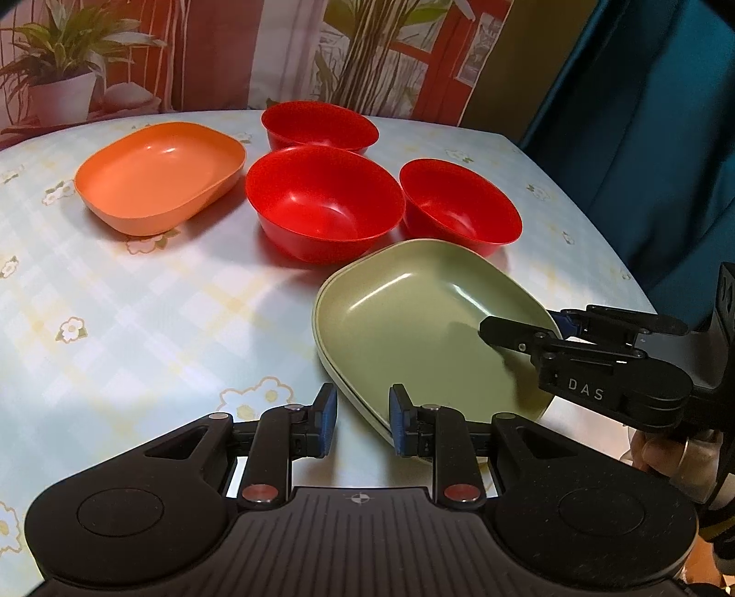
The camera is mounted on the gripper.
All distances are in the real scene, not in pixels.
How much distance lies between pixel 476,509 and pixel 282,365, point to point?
0.166 meters.
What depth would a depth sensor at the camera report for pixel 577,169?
0.499 meters.
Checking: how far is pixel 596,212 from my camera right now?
0.471 meters.
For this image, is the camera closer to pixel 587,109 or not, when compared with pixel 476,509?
No.
